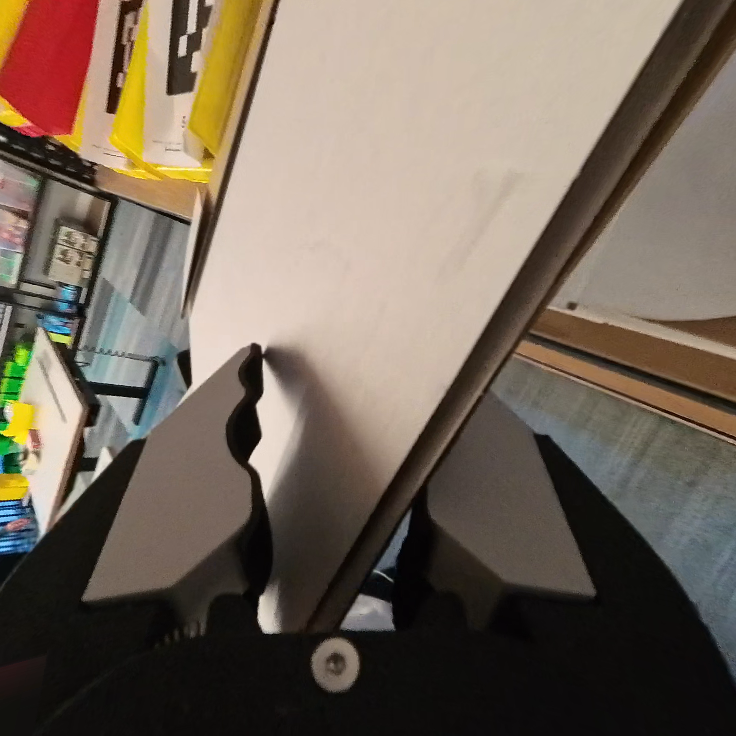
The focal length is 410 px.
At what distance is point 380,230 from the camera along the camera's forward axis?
10.5 cm

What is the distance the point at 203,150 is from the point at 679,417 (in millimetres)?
749

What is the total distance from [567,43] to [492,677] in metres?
0.09

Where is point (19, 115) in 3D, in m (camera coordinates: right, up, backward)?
(-0.518, 0.374, -0.589)

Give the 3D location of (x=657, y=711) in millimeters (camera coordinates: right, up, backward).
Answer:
(34, -41, -51)

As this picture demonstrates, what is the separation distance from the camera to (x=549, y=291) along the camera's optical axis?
65mm

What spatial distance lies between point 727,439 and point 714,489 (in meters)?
0.63

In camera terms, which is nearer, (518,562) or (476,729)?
(476,729)

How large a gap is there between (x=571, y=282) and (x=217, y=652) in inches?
9.36

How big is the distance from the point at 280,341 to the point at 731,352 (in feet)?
0.65

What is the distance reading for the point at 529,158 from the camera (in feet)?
0.23

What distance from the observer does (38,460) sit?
7.371 ft

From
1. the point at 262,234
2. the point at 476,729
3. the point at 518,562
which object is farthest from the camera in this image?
the point at 262,234

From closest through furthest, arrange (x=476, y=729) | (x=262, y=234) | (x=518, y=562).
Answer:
(x=476, y=729)
(x=518, y=562)
(x=262, y=234)

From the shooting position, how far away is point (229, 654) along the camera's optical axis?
4.9 centimetres

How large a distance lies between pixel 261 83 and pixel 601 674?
356 mm

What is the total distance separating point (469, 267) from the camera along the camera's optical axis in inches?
2.97

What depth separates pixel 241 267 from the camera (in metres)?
0.23

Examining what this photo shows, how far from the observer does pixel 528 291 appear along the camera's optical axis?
66mm

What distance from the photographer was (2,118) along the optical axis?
67.3cm

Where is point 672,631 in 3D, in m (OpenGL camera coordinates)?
(0.042, -0.036, -0.059)
